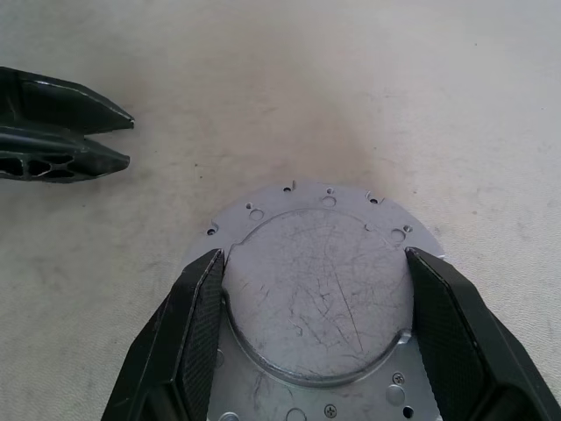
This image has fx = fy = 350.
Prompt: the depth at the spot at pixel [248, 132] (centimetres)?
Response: Close to 18.8 cm.

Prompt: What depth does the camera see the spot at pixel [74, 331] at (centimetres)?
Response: 12.9 cm, roughly.

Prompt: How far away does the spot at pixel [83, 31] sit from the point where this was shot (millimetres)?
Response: 251 mm, roughly.

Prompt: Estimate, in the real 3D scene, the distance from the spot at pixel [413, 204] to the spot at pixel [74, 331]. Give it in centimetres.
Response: 14.8 cm

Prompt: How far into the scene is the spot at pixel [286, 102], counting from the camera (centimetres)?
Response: Roughly 20.0 cm.

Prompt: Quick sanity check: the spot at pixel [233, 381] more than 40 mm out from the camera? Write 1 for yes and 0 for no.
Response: 1

